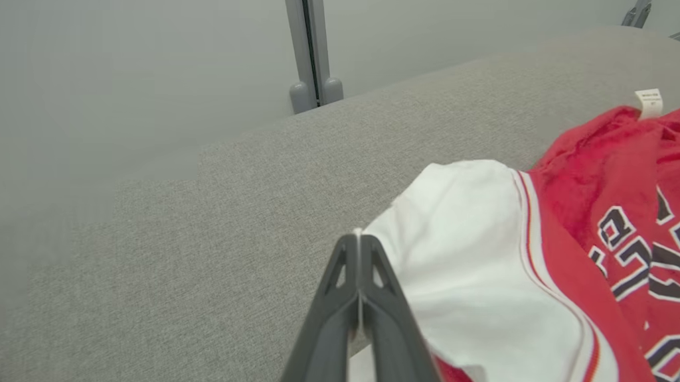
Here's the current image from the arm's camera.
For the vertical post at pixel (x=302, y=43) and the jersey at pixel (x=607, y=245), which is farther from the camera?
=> the vertical post
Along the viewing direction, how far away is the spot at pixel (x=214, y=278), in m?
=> 0.223 m
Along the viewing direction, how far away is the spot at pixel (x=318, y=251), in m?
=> 0.228 m
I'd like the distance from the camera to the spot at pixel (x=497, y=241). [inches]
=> 5.9 in
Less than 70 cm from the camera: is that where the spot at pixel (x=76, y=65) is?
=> yes
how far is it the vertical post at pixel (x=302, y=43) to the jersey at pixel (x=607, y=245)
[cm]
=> 59.5 cm
